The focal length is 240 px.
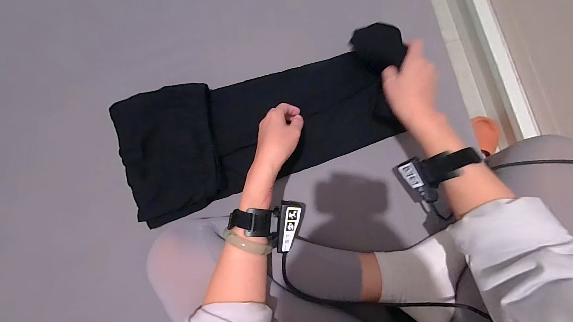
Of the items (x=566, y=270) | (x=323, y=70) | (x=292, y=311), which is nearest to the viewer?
(x=566, y=270)

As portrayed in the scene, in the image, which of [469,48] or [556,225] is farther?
[469,48]

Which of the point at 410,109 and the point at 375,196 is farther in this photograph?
the point at 375,196

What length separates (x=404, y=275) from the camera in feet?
1.299

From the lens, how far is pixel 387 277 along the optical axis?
397mm

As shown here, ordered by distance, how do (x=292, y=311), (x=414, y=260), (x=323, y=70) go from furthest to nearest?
(x=323, y=70)
(x=414, y=260)
(x=292, y=311)

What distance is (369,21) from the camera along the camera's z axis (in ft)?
2.307

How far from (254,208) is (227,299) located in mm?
108

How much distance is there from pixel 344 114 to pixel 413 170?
0.535 feet

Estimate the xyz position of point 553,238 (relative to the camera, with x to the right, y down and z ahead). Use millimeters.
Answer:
(278, 81, 251)

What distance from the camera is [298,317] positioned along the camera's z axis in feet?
1.178

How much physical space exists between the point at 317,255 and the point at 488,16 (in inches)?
38.83

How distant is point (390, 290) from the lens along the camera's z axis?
390 millimetres

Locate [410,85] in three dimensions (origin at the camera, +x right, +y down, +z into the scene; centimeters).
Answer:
(18.1, -11.1, 35.3)

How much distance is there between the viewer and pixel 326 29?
74.1 centimetres

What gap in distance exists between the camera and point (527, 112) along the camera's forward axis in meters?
0.752

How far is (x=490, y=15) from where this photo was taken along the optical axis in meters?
0.808

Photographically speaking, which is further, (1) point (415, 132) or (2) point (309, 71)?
(2) point (309, 71)

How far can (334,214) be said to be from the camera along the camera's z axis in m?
0.443

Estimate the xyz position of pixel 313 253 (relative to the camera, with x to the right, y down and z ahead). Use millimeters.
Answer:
(44, 150, 394)

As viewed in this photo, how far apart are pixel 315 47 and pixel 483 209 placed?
64.8 cm

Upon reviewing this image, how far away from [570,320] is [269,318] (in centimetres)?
27.6

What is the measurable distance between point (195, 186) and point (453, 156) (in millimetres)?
413
